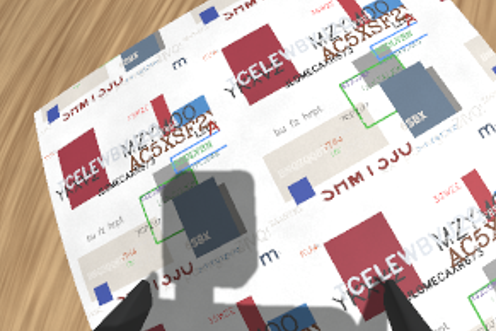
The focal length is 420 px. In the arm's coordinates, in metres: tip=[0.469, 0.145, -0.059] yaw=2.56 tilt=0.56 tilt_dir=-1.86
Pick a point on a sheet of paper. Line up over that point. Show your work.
Sheet of paper: pixel (348, 188)
Going straight down, the gripper lands at: (275, 294)
Gap right in the image ≈ 0.029 m
Gap up in the image ≈ 0.038 m
Image right, in the arm's axes = (cos(yaw), sin(yaw)) = (cos(2.56), sin(2.56)) = (-0.836, 0.549)
Image up, in the arm's axes = (-sin(yaw), cos(yaw)) = (-0.549, -0.836)
Move = gap right * image right + gap up * image up = 0.029 * (-0.836, 0.549) + 0.038 * (-0.549, -0.836) = (-0.045, -0.016) m
New position = tip + move = (0.469, 0.145) + (-0.045, -0.016) = (0.424, 0.129) m
Distance to move = sqrt((-0.045)^2 + (-0.016)^2) = 0.048 m
Already lined up (within 0.02 m)? 0.048 >= 0.02, so no
